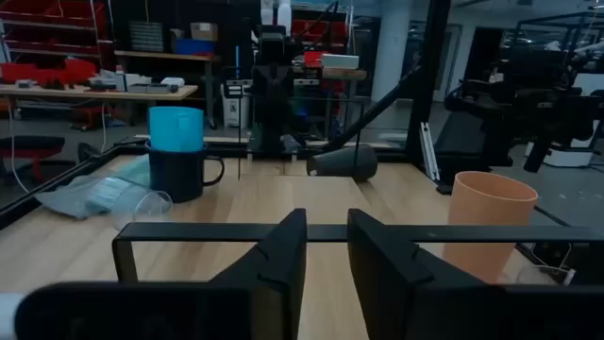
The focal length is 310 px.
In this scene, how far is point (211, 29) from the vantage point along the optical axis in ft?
14.376

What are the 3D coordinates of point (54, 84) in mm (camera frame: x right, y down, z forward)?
(-1774, -628, 2146)

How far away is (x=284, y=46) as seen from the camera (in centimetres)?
57.1

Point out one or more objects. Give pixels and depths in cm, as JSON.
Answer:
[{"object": "navy mug", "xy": [177, 170], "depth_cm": 49.2}]

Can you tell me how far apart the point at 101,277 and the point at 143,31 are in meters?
4.839

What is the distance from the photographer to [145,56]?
13.564ft

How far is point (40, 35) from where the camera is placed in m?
3.949

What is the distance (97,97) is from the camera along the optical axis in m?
2.026

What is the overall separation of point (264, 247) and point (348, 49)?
4.115m

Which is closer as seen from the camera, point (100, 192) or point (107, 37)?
point (100, 192)

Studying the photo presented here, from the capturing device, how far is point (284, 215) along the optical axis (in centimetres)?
40.8

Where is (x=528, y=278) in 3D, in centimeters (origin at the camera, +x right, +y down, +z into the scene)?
(28.3, 13.2, 38.1)

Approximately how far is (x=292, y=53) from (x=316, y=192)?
0.281 m

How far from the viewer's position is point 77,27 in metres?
3.968

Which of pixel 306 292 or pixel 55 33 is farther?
pixel 55 33

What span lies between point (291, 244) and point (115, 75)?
273.5 centimetres

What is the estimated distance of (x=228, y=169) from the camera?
683mm

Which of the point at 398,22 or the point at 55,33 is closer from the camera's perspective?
the point at 55,33
